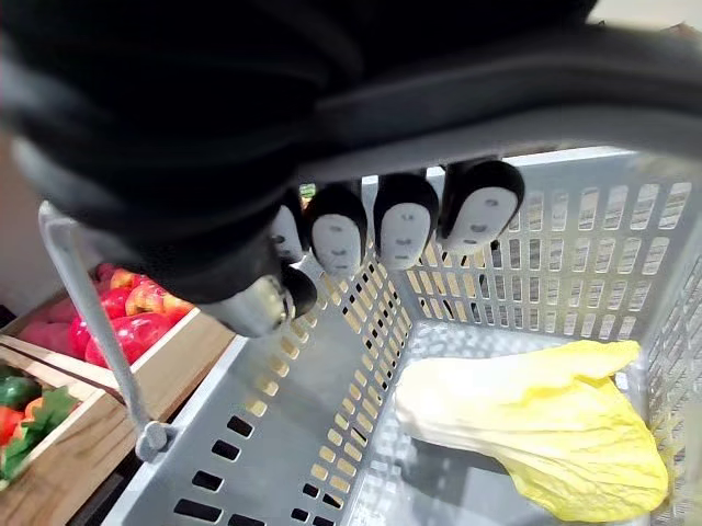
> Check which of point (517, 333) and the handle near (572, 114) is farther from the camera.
Point (517, 333)
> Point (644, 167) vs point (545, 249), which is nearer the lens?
Point (644, 167)
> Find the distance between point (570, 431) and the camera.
0.213m
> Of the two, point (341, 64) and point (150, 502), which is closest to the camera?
Point (341, 64)
